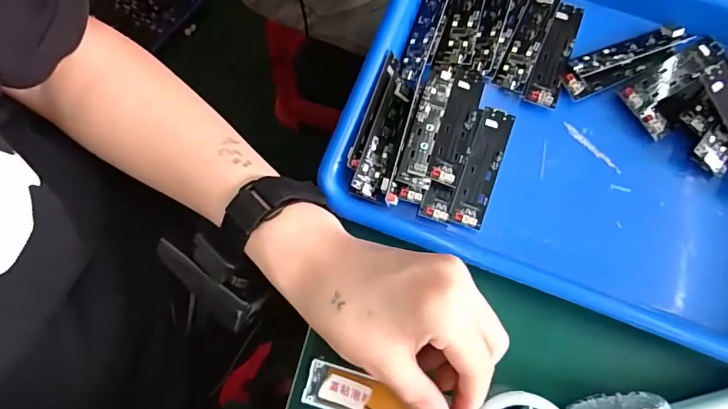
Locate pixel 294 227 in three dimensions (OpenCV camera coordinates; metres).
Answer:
(-0.040, 0.013, 0.256)

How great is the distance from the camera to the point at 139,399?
0.343 metres

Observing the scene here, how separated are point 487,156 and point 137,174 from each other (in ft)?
0.801

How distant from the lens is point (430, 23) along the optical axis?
0.337 meters

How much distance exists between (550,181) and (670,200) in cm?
8.3

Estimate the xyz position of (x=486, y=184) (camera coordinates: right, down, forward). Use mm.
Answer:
(86, -14, 315)

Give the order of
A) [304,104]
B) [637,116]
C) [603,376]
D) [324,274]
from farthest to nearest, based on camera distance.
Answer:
[304,104] → [637,116] → [603,376] → [324,274]

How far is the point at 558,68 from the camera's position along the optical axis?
0.332 m

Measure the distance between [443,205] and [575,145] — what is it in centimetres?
11.0

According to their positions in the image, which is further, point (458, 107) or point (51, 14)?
point (458, 107)

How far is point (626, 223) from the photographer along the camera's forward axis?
12.36 inches

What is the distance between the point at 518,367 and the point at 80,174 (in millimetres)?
334

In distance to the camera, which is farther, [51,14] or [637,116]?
[637,116]

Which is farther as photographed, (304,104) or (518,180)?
(304,104)

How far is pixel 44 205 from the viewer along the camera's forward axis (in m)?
0.268

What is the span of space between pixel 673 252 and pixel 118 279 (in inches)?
15.41

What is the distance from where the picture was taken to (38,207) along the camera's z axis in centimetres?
26.4

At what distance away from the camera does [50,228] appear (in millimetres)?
275

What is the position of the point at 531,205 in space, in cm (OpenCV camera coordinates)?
(12.0, 0.1, 31.8)

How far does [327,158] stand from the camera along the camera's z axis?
0.298m

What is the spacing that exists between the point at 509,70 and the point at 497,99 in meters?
0.026

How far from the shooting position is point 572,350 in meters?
0.300

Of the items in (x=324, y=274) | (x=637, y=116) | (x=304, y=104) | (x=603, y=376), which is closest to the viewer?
(x=324, y=274)
